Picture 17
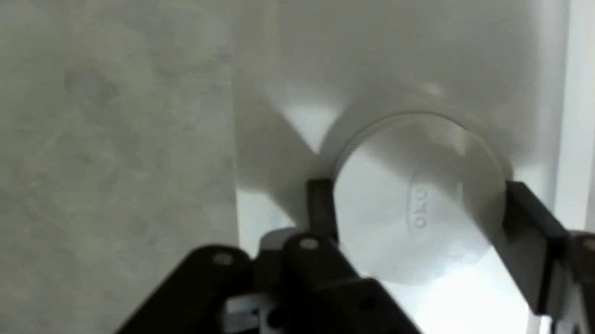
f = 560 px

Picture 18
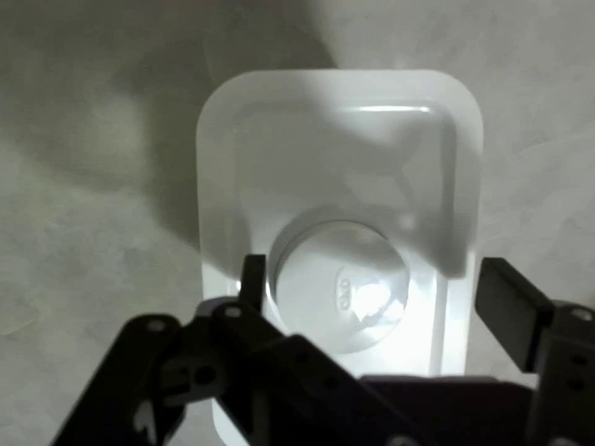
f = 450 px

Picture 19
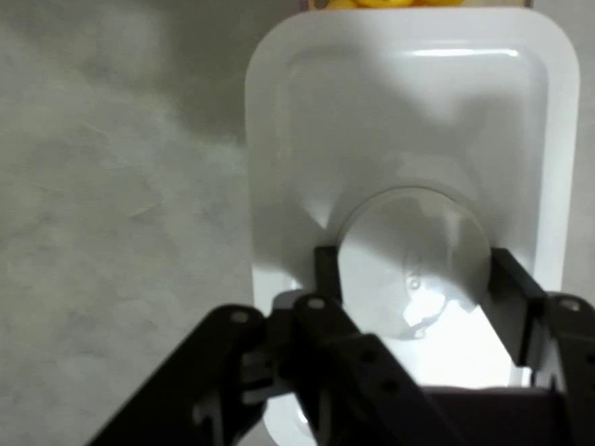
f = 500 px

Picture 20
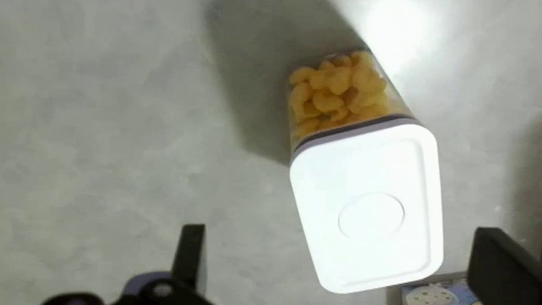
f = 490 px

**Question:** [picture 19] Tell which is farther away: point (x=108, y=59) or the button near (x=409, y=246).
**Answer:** point (x=108, y=59)

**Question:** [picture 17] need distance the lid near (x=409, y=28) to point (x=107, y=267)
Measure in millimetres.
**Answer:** 482 mm

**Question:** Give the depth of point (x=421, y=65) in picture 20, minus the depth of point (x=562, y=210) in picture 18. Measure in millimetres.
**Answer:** 140 mm

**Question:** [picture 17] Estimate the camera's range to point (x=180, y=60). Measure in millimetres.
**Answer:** 462 mm

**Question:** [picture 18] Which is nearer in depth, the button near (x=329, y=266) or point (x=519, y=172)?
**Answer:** the button near (x=329, y=266)

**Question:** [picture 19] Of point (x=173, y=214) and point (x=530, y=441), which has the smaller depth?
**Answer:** point (x=530, y=441)

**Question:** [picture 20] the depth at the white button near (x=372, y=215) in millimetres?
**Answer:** 381 mm

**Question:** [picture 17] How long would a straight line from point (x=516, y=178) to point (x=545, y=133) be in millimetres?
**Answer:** 16 mm

